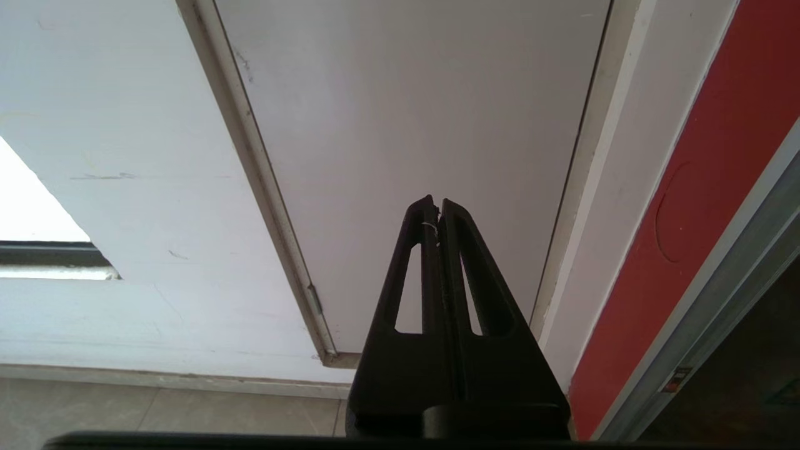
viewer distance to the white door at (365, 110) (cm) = 62.1
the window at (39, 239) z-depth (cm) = 98.5
